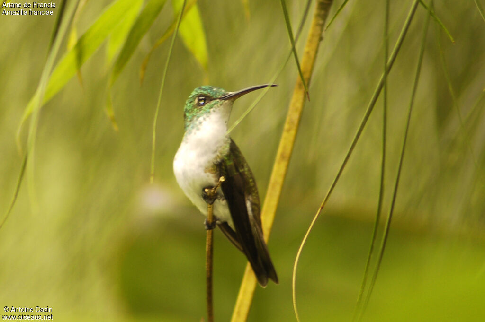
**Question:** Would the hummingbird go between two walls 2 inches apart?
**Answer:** Yes

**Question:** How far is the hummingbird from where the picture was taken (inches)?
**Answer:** 10 inches

